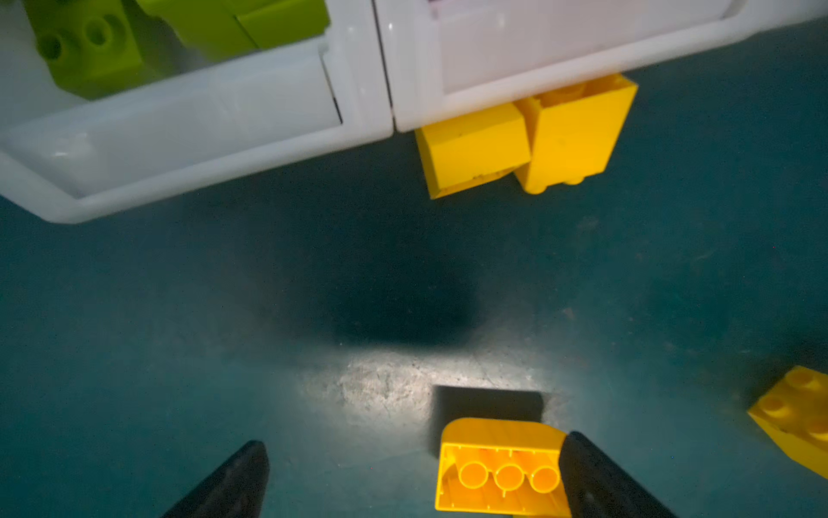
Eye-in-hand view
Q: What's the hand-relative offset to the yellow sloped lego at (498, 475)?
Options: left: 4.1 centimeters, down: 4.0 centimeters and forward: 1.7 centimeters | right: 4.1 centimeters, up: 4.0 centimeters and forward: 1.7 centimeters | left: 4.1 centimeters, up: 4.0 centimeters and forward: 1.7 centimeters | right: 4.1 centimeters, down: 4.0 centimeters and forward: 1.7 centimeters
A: right: 4.1 centimeters, down: 4.0 centimeters and forward: 1.7 centimeters
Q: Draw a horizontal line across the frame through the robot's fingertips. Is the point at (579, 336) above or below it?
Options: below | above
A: above
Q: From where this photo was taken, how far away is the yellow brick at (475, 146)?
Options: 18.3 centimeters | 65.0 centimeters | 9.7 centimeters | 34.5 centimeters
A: 9.7 centimeters
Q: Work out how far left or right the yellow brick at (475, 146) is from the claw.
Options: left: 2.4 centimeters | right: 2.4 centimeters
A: right: 2.4 centimeters
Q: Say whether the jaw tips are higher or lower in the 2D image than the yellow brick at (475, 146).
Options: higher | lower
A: lower
